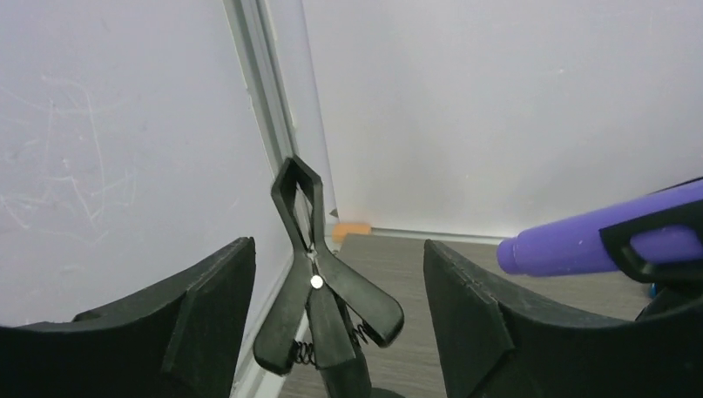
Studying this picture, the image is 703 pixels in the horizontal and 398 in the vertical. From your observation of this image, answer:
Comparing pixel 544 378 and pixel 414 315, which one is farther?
pixel 414 315

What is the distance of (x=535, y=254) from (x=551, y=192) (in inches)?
9.12

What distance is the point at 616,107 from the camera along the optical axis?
1.151 feet

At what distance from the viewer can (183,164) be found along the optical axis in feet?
1.032

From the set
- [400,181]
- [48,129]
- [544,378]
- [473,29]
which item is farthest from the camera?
[400,181]

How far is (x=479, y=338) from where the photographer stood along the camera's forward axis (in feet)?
0.296

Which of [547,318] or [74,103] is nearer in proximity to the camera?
[547,318]

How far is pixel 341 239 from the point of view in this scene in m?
0.490

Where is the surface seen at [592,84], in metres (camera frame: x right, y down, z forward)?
(0.221, -0.104, 0.346)

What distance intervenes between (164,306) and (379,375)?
0.285 metres

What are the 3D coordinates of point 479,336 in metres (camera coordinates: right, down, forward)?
(0.031, 0.033, 0.090)

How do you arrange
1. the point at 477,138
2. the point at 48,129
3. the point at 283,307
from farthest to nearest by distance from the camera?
the point at 477,138, the point at 48,129, the point at 283,307

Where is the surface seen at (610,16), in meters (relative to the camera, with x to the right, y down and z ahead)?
(0.215, -0.151, 0.315)

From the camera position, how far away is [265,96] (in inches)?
16.26

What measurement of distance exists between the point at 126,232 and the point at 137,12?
15.6 centimetres

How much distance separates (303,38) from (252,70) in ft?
0.210

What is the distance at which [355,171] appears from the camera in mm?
469

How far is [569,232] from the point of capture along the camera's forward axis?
195 mm

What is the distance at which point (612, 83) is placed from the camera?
34.0 cm

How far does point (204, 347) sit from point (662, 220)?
0.571ft

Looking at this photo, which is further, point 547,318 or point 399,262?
point 399,262

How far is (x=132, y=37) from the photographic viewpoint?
26.1 cm

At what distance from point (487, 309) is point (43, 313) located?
0.250 meters
